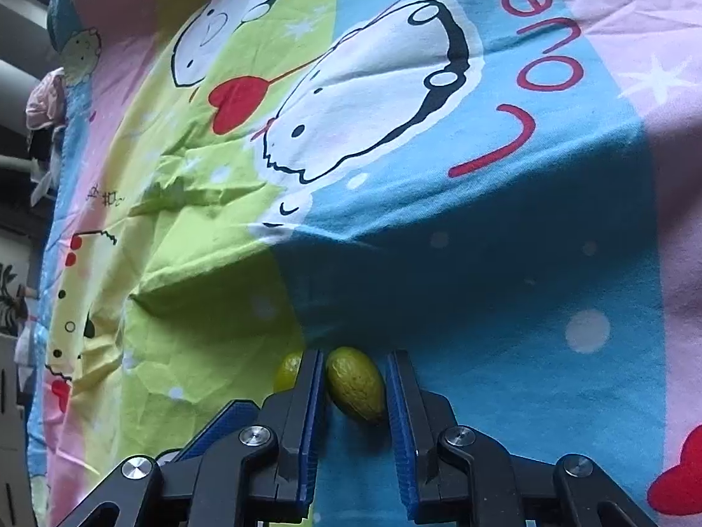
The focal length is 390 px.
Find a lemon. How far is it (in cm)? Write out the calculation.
Location: (351, 375)
Edge pixels: (352, 347), (357, 419)
Size in pixels = √((357 - 352)² + (419 - 347)²) = 72 px
True size ≈ 2.4 cm
Depth = focal length × true size / size in pixels = 390 × 2.4 / 72 = 13.0 cm
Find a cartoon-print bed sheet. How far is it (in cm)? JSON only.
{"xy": [528, 123], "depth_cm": 9.6}
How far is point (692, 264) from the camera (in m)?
0.073
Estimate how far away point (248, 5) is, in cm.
25.3
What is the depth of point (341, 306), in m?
0.129
